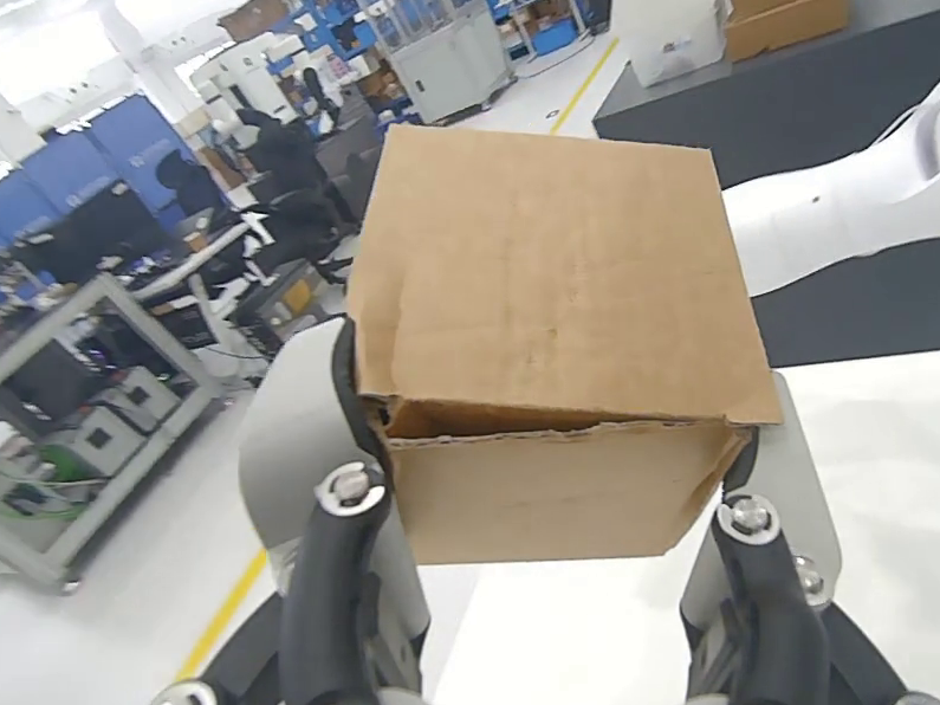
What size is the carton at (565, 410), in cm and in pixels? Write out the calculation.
Real size ≈ 10.7 cm
Edges: (558, 136), (569, 559)
Size in pixels = √((569 - 558)² + (559 - 136)²) = 423 px
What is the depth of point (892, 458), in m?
0.60
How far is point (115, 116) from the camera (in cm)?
594.9
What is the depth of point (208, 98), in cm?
399.0
